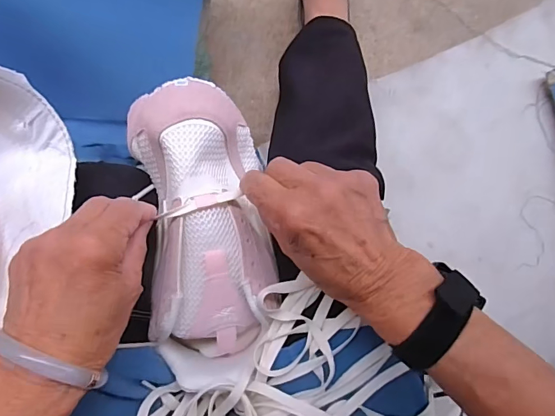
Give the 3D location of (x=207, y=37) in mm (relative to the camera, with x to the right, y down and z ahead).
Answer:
(-116, -286, 714)

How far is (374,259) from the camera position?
263mm

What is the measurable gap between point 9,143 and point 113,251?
13.1cm

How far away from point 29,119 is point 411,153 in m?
0.56

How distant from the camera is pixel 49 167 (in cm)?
29.4

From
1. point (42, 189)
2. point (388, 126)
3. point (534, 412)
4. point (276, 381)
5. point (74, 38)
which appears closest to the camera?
point (534, 412)

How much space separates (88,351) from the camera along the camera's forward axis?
0.756ft

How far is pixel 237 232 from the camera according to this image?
31.7 centimetres

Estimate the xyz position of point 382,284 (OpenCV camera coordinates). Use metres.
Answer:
(0.064, 0.047, 0.260)

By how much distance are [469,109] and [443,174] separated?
11.9 cm

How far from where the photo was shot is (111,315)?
24.0 cm

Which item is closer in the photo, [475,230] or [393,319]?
[393,319]

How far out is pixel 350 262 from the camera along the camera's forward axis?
260 millimetres

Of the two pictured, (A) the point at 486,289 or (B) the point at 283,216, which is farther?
(A) the point at 486,289

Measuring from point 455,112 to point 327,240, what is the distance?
0.56 meters

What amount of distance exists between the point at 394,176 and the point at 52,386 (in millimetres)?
580

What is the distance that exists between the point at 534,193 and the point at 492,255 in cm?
13.5

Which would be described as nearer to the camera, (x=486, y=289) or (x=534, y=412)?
(x=534, y=412)

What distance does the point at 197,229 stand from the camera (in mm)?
309

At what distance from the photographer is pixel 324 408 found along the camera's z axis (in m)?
0.32

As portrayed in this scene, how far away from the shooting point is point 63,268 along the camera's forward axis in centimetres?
22.6

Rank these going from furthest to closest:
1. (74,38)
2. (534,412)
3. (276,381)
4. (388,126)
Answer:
(388,126) > (74,38) > (276,381) > (534,412)

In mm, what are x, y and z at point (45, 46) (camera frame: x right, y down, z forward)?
(-288, -200, 530)
